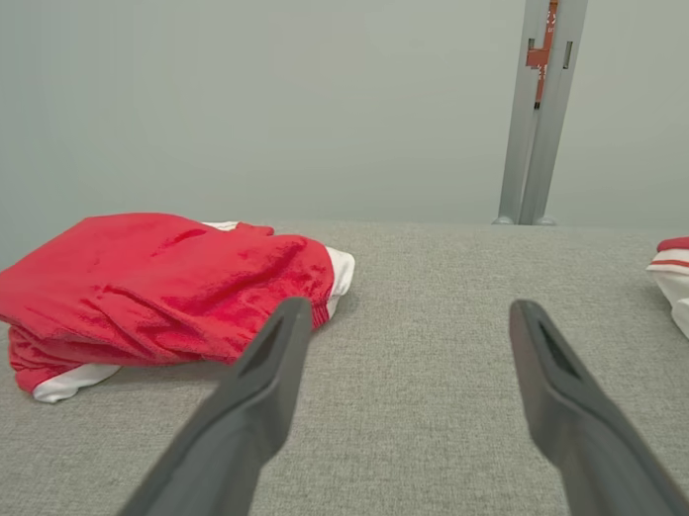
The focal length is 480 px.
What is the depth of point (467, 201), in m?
0.76
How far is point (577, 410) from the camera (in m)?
0.08
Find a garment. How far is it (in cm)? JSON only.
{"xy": [150, 288], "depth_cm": 26.0}
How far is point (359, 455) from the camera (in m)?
0.23
